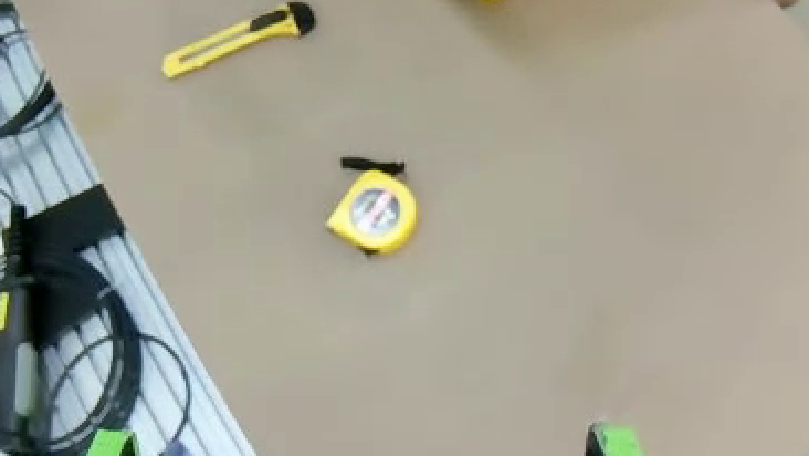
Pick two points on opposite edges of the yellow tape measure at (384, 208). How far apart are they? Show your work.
Physical size: about 5.9 cm
Opposite edges: (343, 198), (415, 217)
Apparent size = sqrt((415 - 343)^2 + (217 - 198)^2) = 74 px
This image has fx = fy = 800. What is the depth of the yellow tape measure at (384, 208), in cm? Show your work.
Distance from the camera = focal length * physical size / apparent size = 800 * 5.9 / 74 = 63.8 cm
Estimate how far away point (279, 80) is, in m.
0.70
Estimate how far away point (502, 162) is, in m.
0.64
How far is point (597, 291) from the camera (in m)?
0.59
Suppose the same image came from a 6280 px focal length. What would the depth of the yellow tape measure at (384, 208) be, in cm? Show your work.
Distance from the camera = focal length * physical size / apparent size = 6280 * 5.9 / 74 = 500.7 cm
